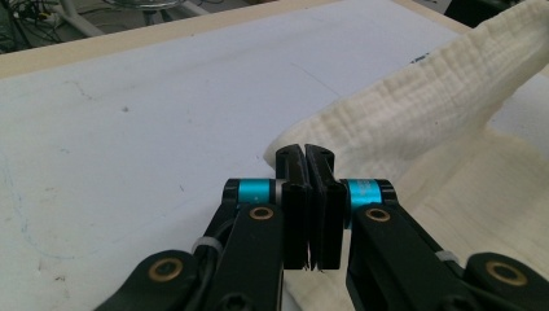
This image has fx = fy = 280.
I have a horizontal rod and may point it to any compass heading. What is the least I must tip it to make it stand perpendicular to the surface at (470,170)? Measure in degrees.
89
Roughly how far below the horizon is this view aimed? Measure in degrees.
48
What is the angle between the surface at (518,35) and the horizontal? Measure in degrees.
45
